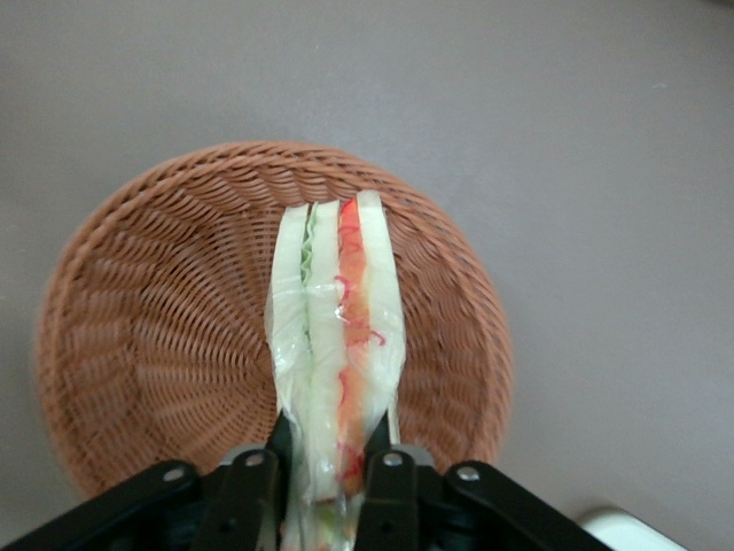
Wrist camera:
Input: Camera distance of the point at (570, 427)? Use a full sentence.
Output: In camera coordinates, the point at (570, 427) has a depth of 33.9 centimeters.
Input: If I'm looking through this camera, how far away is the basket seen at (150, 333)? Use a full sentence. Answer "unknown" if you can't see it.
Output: Relative to the camera, the basket seen at (150, 333) sits at a depth of 30.9 centimeters.
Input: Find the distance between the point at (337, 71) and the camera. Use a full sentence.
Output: The camera sees the point at (337, 71) at a depth of 29.7 centimeters.
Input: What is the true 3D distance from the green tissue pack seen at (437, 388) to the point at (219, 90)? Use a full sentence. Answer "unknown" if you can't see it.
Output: unknown
